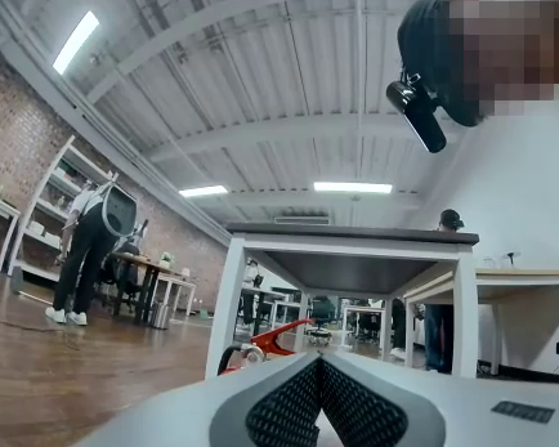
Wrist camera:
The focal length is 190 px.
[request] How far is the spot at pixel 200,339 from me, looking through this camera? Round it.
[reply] 2.06 m
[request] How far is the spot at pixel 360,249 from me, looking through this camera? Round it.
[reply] 0.50 m
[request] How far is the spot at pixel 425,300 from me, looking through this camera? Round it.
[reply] 1.14 m
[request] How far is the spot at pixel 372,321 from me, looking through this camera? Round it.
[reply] 3.42 m
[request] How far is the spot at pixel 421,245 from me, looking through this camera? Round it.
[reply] 0.44 m
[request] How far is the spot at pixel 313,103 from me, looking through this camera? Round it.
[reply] 2.34 m
